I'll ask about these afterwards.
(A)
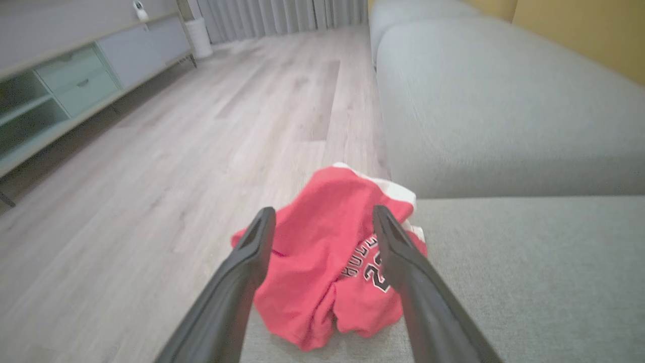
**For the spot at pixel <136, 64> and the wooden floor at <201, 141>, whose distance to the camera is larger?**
spot at pixel <136, 64>

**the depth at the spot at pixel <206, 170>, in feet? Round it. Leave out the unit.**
4

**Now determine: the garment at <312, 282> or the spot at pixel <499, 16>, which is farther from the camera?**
spot at pixel <499, 16>

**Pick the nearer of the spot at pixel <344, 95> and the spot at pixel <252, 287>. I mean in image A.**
spot at pixel <252, 287>

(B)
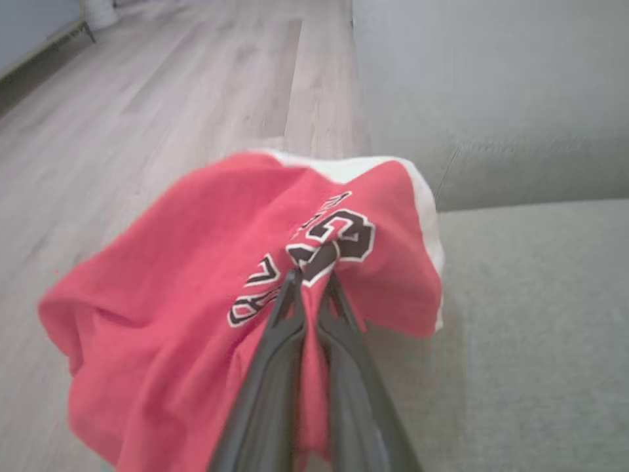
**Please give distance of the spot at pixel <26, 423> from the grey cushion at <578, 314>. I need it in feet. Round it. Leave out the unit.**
3

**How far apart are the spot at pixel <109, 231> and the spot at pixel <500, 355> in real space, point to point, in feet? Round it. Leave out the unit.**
3

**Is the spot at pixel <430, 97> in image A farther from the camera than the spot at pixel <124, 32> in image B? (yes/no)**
No.

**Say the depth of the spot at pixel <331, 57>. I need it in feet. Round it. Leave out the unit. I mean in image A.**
7

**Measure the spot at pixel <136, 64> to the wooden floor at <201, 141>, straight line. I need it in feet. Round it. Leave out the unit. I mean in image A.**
4

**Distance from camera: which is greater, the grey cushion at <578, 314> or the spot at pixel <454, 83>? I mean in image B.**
spot at pixel <454, 83>

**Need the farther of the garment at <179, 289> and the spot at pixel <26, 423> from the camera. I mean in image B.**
spot at pixel <26, 423>

